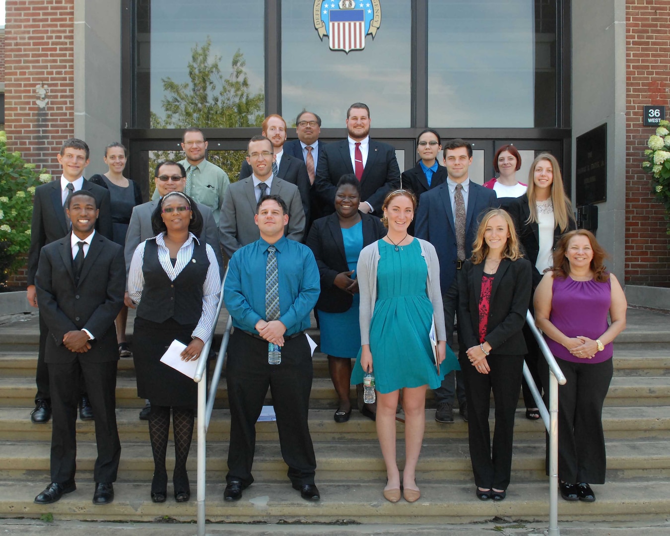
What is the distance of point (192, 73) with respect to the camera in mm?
8555

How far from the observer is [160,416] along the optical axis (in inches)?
147

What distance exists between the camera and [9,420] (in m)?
4.46

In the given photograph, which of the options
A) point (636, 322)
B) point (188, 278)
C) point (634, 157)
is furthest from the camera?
point (634, 157)

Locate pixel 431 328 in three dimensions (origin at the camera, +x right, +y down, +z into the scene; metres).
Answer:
(0.64, 0.40, 3.80)

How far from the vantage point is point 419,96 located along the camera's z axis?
848 cm

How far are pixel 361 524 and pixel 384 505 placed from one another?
186 mm

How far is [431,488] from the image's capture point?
3936 mm

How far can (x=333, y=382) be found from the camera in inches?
175

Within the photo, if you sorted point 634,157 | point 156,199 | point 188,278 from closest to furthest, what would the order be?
point 188,278, point 156,199, point 634,157

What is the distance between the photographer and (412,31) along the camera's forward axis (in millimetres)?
8531

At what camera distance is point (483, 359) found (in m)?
3.71

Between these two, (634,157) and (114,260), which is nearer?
(114,260)

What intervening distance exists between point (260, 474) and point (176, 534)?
0.72m

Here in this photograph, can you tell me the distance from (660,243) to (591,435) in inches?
193

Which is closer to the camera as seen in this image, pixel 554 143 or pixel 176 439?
pixel 176 439

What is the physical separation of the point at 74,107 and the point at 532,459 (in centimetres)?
690

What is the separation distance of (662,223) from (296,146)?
17.1ft

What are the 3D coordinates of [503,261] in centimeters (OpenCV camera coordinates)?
(111, -4, 379)

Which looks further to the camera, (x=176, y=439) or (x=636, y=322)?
(x=636, y=322)

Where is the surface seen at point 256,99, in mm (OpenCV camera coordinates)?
(-1160, -2508, 8547)

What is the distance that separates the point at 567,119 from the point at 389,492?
679 centimetres

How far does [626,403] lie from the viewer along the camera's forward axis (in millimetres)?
4848
